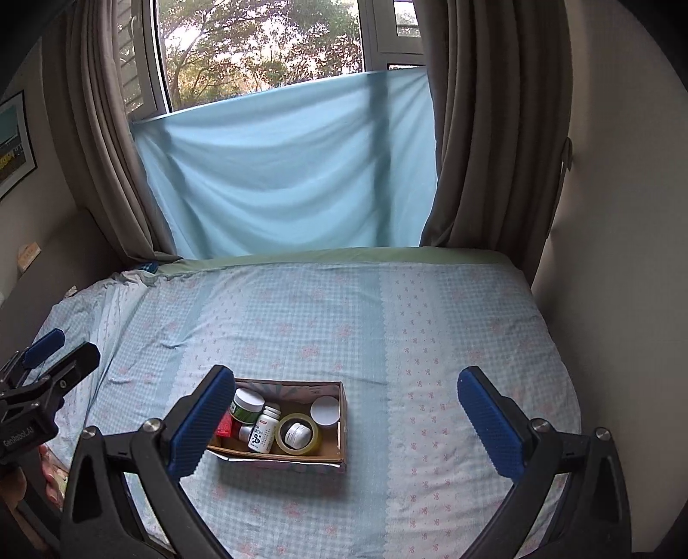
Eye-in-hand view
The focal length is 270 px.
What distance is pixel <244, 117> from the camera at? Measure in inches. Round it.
31 inches

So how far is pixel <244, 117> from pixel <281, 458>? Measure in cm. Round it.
109 centimeters

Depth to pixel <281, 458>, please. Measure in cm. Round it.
41 centimeters

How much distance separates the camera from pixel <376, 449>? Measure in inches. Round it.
19 inches

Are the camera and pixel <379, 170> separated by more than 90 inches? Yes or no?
No

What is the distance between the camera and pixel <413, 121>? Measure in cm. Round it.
78 centimeters

